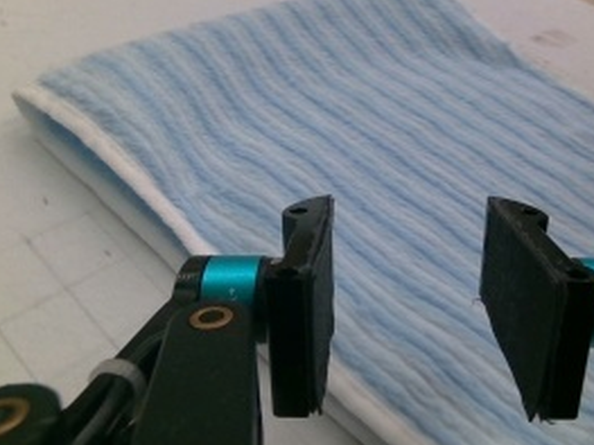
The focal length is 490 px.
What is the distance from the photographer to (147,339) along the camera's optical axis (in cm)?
7.3

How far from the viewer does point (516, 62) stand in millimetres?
322

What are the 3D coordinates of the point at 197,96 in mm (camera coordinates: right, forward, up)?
(-43, 224, 56)

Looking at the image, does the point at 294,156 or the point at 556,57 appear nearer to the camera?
the point at 294,156

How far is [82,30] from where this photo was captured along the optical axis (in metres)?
0.258

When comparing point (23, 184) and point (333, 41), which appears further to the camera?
point (333, 41)

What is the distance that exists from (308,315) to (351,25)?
0.808 feet

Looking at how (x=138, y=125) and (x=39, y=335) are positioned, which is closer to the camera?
(x=39, y=335)

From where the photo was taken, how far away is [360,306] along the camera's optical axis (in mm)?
166

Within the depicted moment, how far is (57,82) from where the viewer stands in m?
0.195

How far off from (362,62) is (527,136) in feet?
0.343

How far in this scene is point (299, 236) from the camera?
84mm

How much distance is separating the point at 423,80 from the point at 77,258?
0.688ft

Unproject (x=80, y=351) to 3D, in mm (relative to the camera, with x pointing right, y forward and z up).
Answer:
(-59, 145, -36)

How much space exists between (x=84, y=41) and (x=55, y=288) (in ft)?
0.478

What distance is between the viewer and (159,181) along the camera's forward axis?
19.1 centimetres

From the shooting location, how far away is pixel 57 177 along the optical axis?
7.39 inches

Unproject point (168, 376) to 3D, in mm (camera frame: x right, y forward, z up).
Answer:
(-14, 59, -18)

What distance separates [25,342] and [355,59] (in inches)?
8.54

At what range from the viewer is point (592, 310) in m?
0.067

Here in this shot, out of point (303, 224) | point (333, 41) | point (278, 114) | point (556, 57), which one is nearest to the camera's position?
point (303, 224)

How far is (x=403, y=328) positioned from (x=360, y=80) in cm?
15.9

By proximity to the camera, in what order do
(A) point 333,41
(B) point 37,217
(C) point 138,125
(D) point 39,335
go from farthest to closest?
(A) point 333,41 > (C) point 138,125 > (B) point 37,217 > (D) point 39,335
